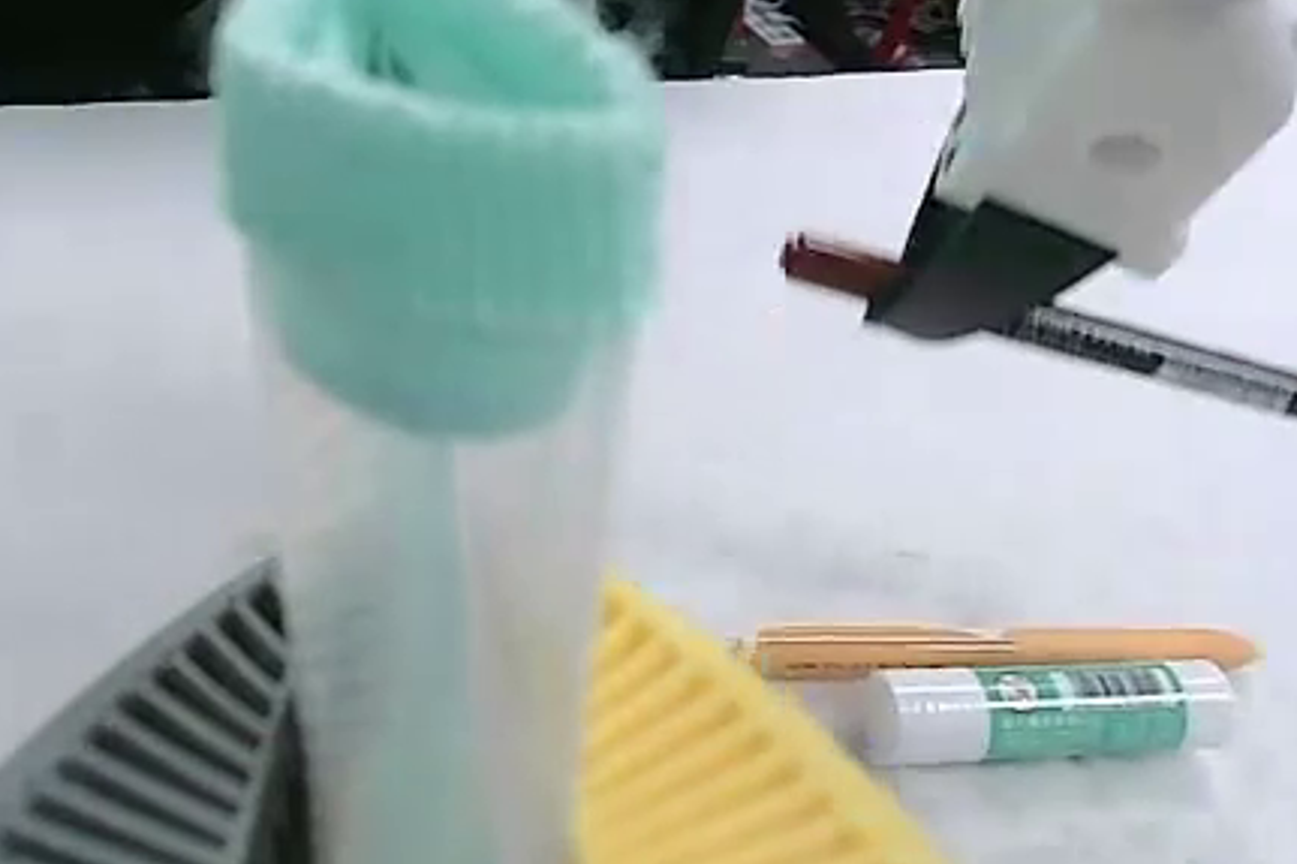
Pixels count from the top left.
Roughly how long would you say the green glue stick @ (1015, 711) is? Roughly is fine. about 8cm
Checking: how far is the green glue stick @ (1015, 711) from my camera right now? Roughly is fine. about 29cm
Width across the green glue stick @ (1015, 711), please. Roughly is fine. about 2cm
